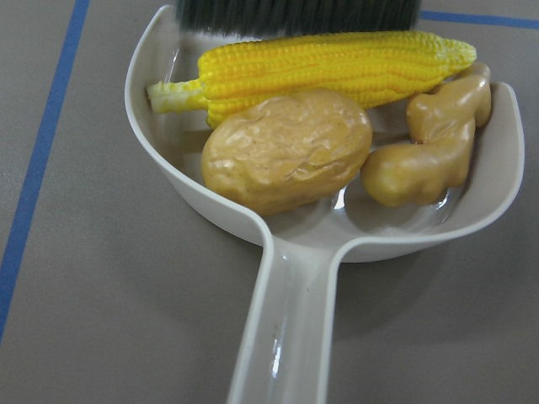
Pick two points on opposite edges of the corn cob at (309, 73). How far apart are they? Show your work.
True size ≈ 20.1 cm
Edge pixels: (148, 94), (475, 53)
Size in pixels = √((475 - 148)² + (94 - 53)²) = 330 px
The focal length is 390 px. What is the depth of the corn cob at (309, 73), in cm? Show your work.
Distance from the camera = focal length · true size / size in pixels = 390 · 20.1 / 330 = 23.8 cm
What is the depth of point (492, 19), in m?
0.32
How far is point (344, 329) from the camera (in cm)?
21.2
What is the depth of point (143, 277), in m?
0.21
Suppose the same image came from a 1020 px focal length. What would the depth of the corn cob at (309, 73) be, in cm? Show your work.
Distance from the camera = focal length · true size / size in pixels = 1020 · 20.1 / 330 = 62.1 cm
